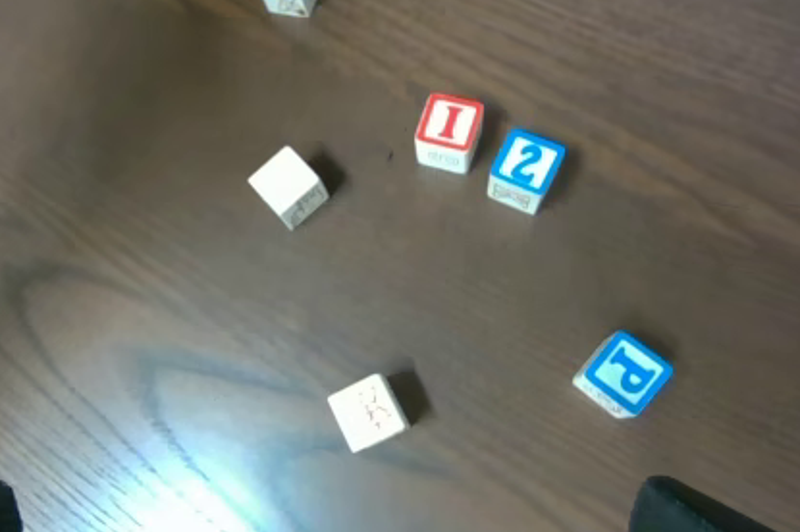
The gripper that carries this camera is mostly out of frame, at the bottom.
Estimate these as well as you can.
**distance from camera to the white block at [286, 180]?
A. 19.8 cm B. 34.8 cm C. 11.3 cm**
B. 34.8 cm

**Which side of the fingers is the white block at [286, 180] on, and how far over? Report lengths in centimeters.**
1.8 cm to the left

